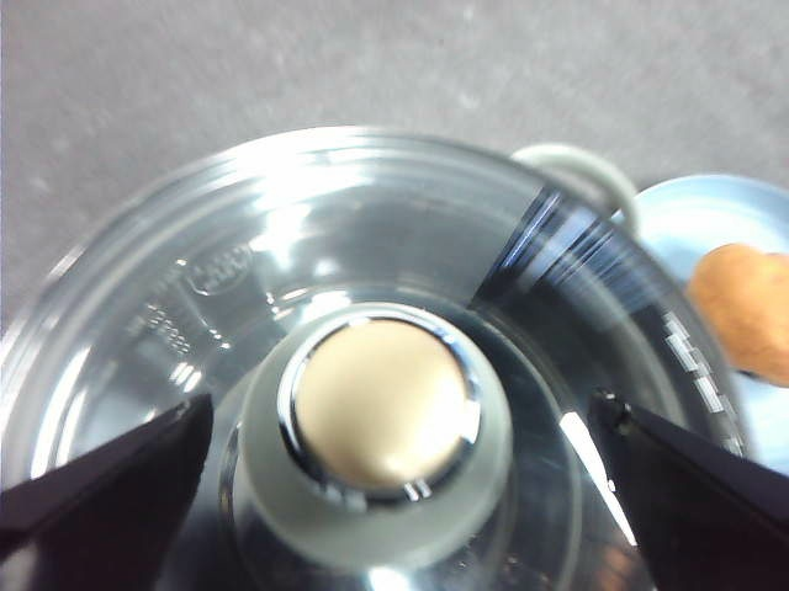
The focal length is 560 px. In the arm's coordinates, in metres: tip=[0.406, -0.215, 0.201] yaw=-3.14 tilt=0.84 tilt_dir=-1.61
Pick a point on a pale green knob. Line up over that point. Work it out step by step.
Pale green knob: at (384, 406)
Where the gripper would land: (403, 409)
Offset right in the picture ≈ -0.005 m
Offset up in the picture ≈ -0.002 m
Picture right, in the arm's axes = (cos(yaw), sin(yaw)) = (cos(-3.14), sin(-3.14)) = (-1.000, -0.002)
Picture up, in the arm's axes = (-sin(yaw), cos(yaw)) = (0.002, -1.000)
Move = offset right × picture right + offset up × picture up = -0.005 × (-1.000, -0.002) + (-0.002) × (0.002, -1.000) = (0.005, 0.002) m
Goal = tip + move = (0.406, -0.215) + (0.005, 0.002) = (0.411, -0.213) m
Distance to move = √(0.005² + 0.002²) = 0.005 m
Lined up to begin with (within 0.02 m)? 0.005 < 0.02, so yes
